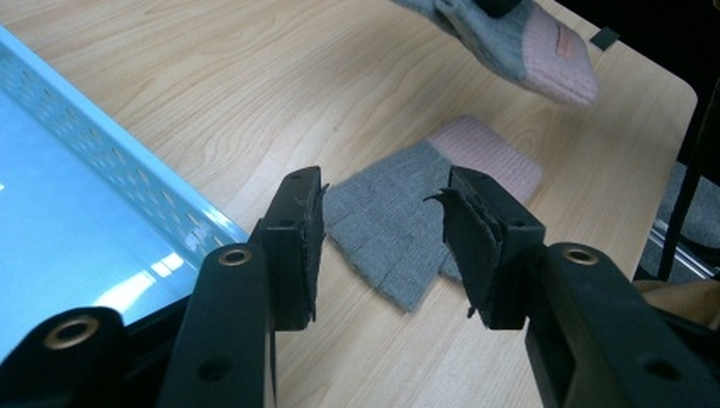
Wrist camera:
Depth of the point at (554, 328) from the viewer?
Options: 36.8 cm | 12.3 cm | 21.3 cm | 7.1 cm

7.1 cm

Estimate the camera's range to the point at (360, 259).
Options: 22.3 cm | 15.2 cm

22.3 cm

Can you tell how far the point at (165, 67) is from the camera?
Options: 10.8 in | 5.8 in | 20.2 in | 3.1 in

10.8 in

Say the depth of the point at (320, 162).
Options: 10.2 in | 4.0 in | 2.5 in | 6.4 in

10.2 in

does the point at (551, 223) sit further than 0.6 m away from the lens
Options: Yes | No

No

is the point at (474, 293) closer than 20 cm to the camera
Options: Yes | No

Yes

